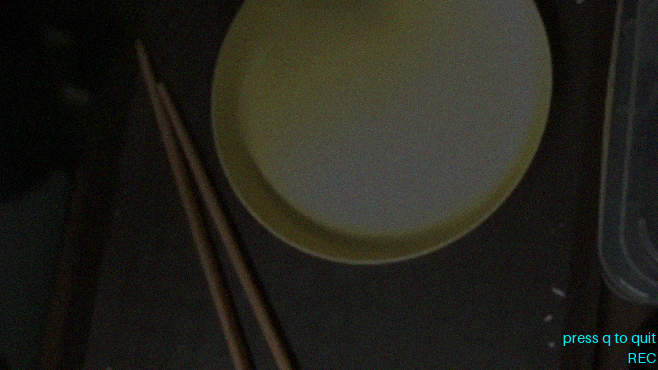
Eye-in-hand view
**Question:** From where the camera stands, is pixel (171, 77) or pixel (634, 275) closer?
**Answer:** Pixel (634, 275) is closest.

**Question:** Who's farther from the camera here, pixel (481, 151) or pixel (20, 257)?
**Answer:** Pixel (20, 257).

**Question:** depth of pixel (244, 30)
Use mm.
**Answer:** Roughly 400 mm.

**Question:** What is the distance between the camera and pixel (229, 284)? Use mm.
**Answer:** Roughly 393 mm.

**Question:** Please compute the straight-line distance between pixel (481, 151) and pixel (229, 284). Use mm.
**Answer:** ~159 mm

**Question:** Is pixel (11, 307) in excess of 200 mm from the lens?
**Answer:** yes

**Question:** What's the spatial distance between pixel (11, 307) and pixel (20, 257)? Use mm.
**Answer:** Estimated: 30 mm.

